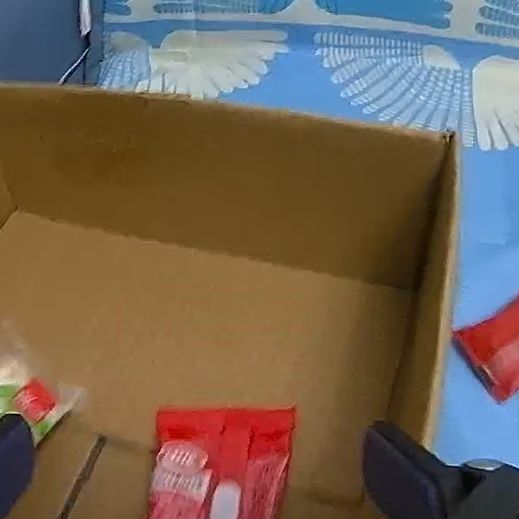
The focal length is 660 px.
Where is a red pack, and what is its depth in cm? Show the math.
Pixel: (222, 460)
Endpoints: (149, 499), (277, 514)
Size in the image = √((277 - 149)² + (514 - 499)²) = 129 px
Actual size ≈ 5.3 cm
Depth = focal length · actual size / size in the image = 660 · 5.3 / 129 = 27.1 cm
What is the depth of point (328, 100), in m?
0.527
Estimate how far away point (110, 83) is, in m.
0.599
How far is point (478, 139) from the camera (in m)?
0.471
